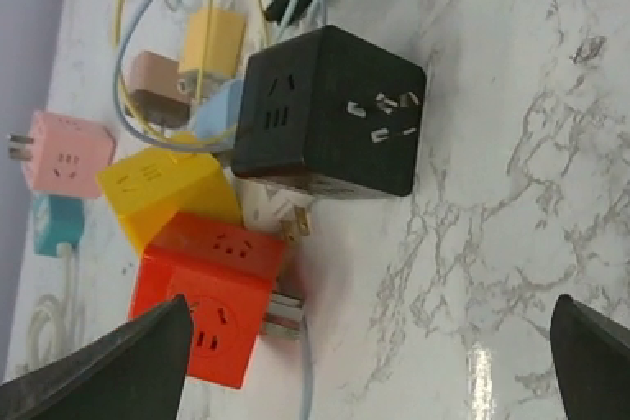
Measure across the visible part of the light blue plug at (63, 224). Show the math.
Real size ~ 4.9 cm
Edge pixels: (32, 226), (83, 223)
Apparent size = sqrt((83 - 32)**2 + (226 - 223)**2) = 51 px
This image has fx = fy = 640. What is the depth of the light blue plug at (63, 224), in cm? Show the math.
Distance = focal length * real size / apparent size = 640 * 4.9 / 51 = 61.5 cm
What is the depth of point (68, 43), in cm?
78.1
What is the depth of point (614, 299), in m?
0.20
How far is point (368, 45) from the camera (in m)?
0.26
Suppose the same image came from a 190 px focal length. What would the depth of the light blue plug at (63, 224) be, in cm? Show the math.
Distance = focal length * real size / apparent size = 190 * 4.9 / 51 = 18.3 cm
